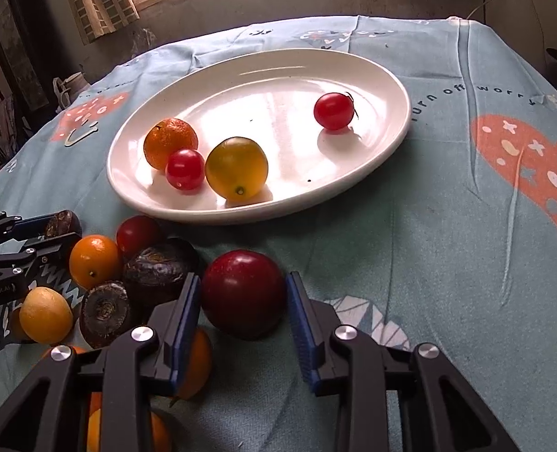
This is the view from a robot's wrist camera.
Question: Can you see the blue cloth? (yes/no)
Answer: yes

Question: Say the depth of the white plate at (395, 93). (Use absent if it's out of view.)
Answer: The z-distance from the camera to the white plate at (395, 93) is 19.4 centimeters.

Question: depth from camera for point (338, 202)
Answer: The estimated depth of point (338, 202) from the camera is 16.4 centimeters.

Question: Is a dark red plum in the frame? (yes/no)
Answer: yes

